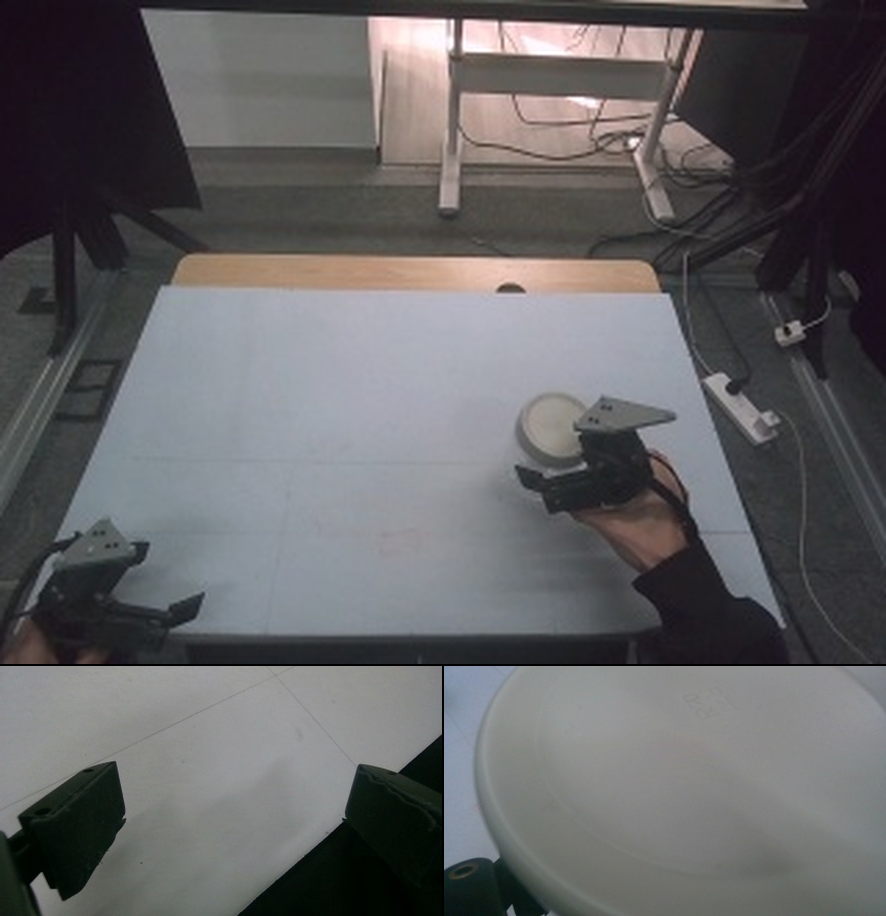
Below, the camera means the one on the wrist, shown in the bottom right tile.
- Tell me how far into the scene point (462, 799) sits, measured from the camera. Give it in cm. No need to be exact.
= 22
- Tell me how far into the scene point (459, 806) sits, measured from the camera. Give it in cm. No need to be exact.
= 21
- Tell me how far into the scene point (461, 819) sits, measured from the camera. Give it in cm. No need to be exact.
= 20
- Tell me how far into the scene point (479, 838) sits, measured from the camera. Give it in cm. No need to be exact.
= 19
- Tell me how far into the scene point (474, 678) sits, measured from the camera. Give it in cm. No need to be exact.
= 37
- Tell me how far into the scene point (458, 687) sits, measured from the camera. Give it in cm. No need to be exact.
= 35
